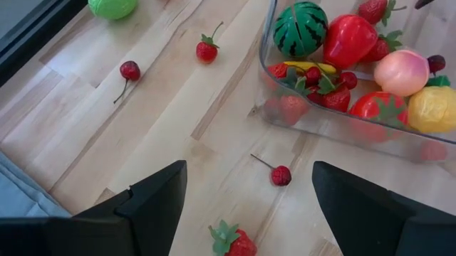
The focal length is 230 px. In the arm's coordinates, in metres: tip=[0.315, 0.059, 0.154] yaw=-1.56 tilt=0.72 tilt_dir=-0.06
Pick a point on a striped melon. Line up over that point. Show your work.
Striped melon: at (301, 28)
Where the gripper would land: (231, 197)
Error right in the picture ~ 0.074 m
Error up in the picture ~ 0.174 m
Picture right, in the arm's axes = (cos(yaw), sin(yaw)) = (cos(-1.56), sin(-1.56)) = (0.011, -1.000)
Picture up, in the arm's axes = (-sin(yaw), cos(yaw)) = (1.000, 0.011)
Move = error right * picture right + error up * picture up = 0.074 * (0.011, -1.000) + 0.174 * (1.000, 0.011) = (0.175, -0.072) m
New position = tip + move = (0.315, 0.059) + (0.175, -0.072) = (0.490, -0.013) m
Distance to move = sqrt(0.175**2 + (-0.072)**2) = 0.189 m
Lined up before moving (within 0.02 m)? 0.189 >= 0.02, so no
